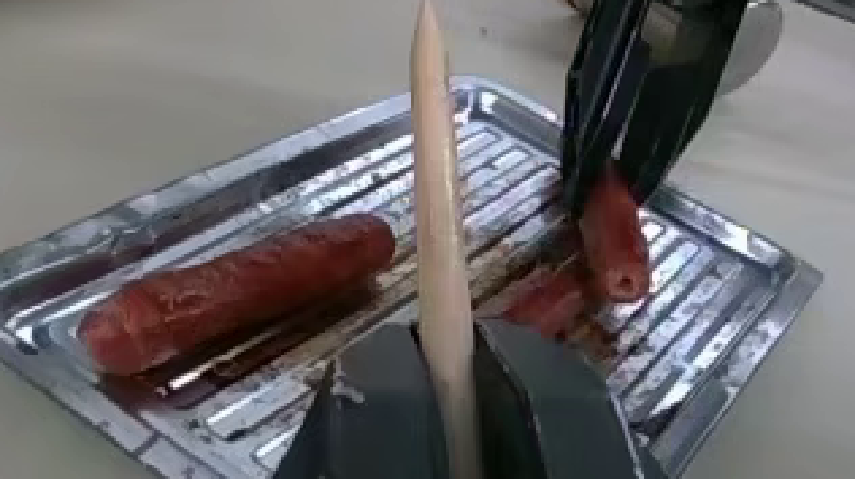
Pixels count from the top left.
What would you say the width of the red-brown sausage near [179, 309] is? roughly 0.017 m
Depth to the red-brown sausage near [179, 309], please. roughly 0.221 m
